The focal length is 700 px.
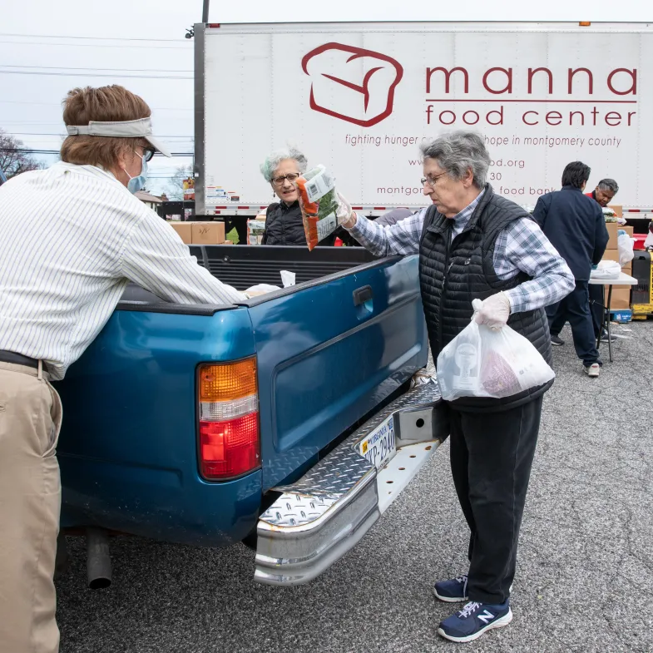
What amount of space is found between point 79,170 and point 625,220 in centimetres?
1057

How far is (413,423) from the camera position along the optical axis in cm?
305

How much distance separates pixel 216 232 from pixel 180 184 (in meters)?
33.8

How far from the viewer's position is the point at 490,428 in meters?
2.62

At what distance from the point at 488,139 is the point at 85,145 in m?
9.05

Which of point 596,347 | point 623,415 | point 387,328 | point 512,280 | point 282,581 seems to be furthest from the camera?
point 596,347

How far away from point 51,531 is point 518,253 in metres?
1.78

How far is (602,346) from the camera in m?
7.96

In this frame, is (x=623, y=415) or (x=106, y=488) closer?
(x=106, y=488)

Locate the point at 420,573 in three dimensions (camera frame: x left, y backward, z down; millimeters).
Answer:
(-422, -3143, 1109)

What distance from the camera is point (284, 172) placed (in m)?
4.55

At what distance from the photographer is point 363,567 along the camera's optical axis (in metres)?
3.19

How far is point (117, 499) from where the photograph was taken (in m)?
2.22

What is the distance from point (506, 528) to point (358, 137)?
854 cm

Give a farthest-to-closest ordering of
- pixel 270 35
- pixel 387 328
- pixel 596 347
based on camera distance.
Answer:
pixel 270 35
pixel 596 347
pixel 387 328

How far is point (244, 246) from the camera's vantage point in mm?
4145

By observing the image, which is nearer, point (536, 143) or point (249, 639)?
point (249, 639)

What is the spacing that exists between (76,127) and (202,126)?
8617 mm

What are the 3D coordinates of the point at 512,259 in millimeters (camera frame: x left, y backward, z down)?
(-678, -2559, -243)

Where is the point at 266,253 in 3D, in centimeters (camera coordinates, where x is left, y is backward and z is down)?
(35, -411, -43)

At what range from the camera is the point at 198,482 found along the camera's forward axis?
2098mm

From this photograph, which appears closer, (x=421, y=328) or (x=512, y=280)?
(x=512, y=280)

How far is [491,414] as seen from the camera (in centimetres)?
260
